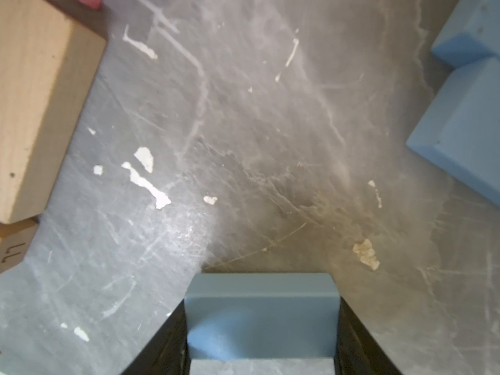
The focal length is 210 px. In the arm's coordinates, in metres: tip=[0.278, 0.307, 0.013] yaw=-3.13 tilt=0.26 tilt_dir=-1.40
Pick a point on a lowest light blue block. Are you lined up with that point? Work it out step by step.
Lowest light blue block: at (482, 133)
Spot straight below the gripper: (259, 309)
Offset right in the image: about 0.073 m
Offset up in the image: about 0.072 m
Image right, in the arm's axes = (cos(yaw), sin(yaw)) = (cos(-3.13), sin(-3.13)) = (-1.000, -0.012)
Image up, in the arm's axes = (-sin(yaw), cos(yaw)) = (0.012, -1.000)
Move = offset right * image right + offset up * image up = 0.073 * (-1.000, -0.012) + 0.072 * (0.012, -1.000) = (-0.072, -0.073) m
Target = tip + move = (0.278, 0.307) + (-0.072, -0.073) = (0.206, 0.234) m
Distance to move = sqrt((-0.072)^2 + (-0.073)^2) = 0.103 m
Lined up (within 0.02 m)? 0.103 >= 0.02, so no
